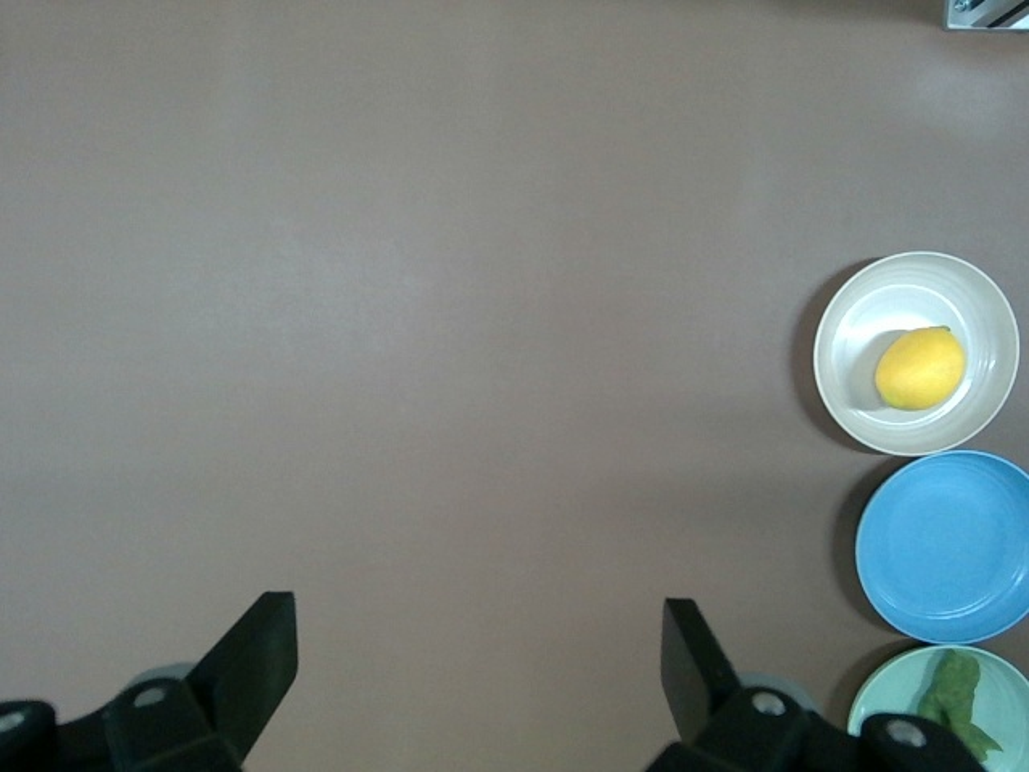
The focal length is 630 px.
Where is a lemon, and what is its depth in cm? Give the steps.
Location: (920, 369)
Endpoints: (920, 328), (920, 409)
Span in the image = 409 − 328 = 81 px
True span ≈ 7.5 cm
Depth = focal length × true span / span in the image = 630 × 7.5 / 81 = 58.3 cm
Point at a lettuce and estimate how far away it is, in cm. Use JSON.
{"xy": [954, 693], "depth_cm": 62.0}
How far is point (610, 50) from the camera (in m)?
0.601
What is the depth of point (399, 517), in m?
0.636
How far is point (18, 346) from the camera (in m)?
0.628
